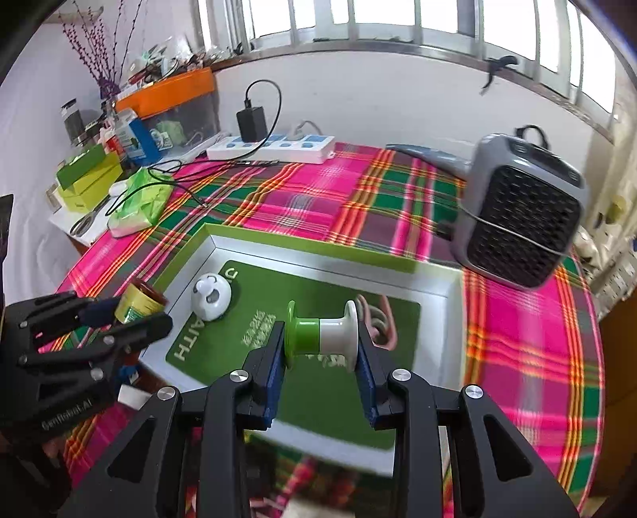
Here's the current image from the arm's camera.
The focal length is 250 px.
Are the camera and the grey heater at pixel (522, 215) more than 10 inches apart? (yes/no)

No.

In this image, which is closer: the green-and-white spool at pixel (321, 337) or the pink clip at pixel (376, 325)? Answer in a sentence.

For the green-and-white spool at pixel (321, 337) versus the pink clip at pixel (376, 325), closer to the camera is the green-and-white spool.

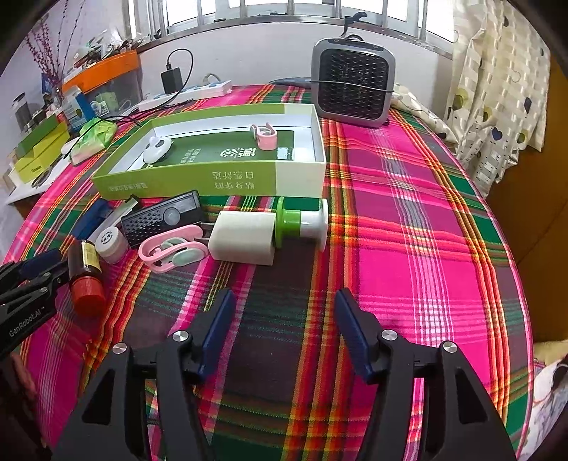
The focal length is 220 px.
Are the camera and the green-and-white spool at pixel (302, 223) more than 3 inches apart? (yes/no)

Yes.

In this image, which is closer: the surface at (340, 249) or the grey fan heater at pixel (353, 89)? Answer in a sentence.

For the surface at (340, 249) versus the grey fan heater at pixel (353, 89), closer to the camera is the surface at (340, 249).

